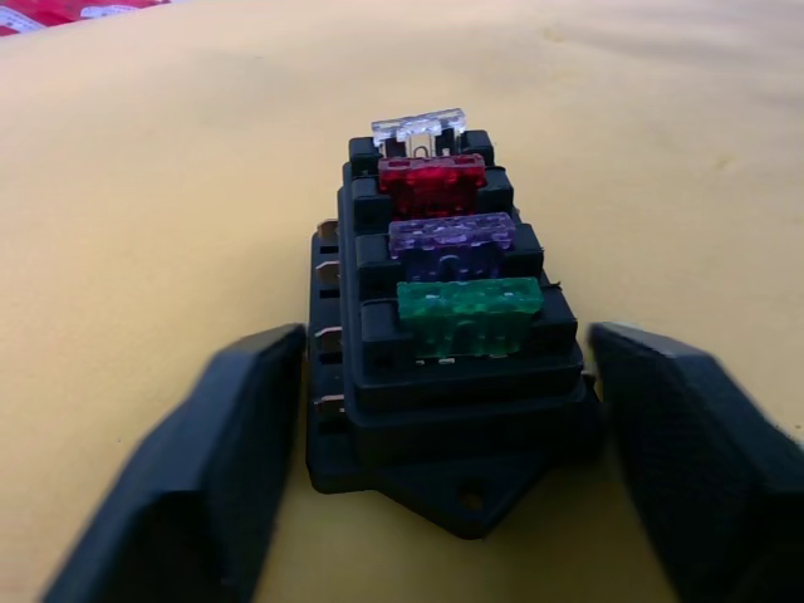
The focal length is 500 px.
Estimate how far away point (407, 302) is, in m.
0.07
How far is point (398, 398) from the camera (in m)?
0.07
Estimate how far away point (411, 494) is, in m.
0.08
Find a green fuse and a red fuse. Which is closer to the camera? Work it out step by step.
Green fuse: pixel (467, 317), depth ≈ 7.3 cm
Red fuse: pixel (429, 187), depth ≈ 10.1 cm
Comparison: 7.3 < 10.1
Answer: green fuse
